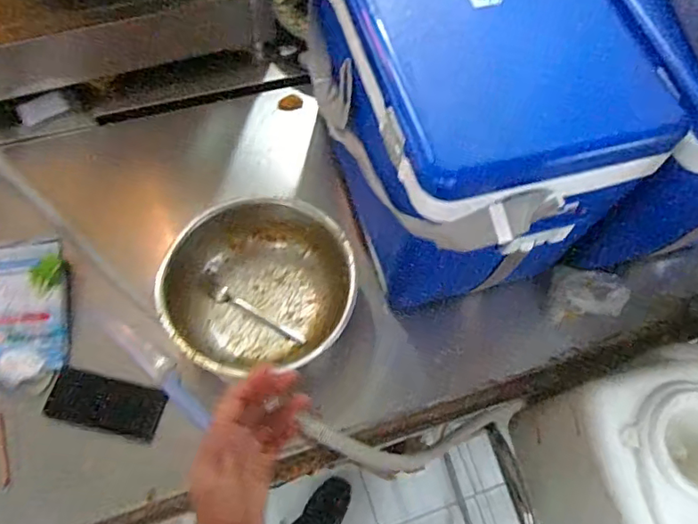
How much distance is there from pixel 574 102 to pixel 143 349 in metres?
0.666

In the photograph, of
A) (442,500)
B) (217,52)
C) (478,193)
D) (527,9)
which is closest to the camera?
(478,193)

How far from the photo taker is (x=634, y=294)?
0.867m

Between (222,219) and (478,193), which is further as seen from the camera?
(222,219)

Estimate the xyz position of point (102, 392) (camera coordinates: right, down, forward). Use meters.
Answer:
(-0.360, 0.190, 0.787)

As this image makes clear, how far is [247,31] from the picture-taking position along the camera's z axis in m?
1.004

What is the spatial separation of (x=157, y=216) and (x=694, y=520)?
1018 mm

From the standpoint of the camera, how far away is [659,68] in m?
0.634

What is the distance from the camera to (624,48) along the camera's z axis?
0.636m

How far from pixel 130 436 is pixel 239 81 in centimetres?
67.1

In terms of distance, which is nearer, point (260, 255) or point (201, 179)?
point (260, 255)

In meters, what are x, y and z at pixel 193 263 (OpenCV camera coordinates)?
(-0.243, 0.002, 0.843)

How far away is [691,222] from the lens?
2.641 feet

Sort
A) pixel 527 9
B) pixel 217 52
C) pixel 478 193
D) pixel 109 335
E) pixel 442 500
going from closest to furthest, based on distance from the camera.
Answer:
pixel 478 193 → pixel 527 9 → pixel 109 335 → pixel 217 52 → pixel 442 500

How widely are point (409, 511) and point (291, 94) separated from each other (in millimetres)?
1100

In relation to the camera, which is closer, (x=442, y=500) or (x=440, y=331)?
(x=440, y=331)

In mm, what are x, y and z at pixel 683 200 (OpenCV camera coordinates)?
(494, -90, 796)

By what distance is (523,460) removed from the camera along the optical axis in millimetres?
1064

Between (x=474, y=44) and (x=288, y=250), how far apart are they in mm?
433

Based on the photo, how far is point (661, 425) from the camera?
72.6 centimetres

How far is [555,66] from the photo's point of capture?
618 mm

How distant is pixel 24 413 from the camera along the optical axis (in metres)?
0.767

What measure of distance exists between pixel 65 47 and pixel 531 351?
0.917m
